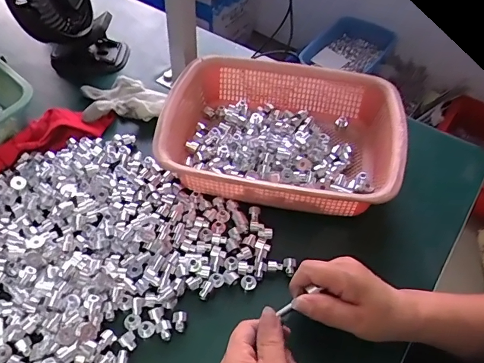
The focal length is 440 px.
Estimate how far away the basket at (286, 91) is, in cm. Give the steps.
Endpoints: (157, 120), (407, 157)
Actual size ~ 33.7 cm
Apparent size = sqrt((407 - 157)**2 + (157 - 120)**2) = 253 px
Depth = focal length * actual size / apparent size = 440 * 33.7 / 253 = 58.6 cm
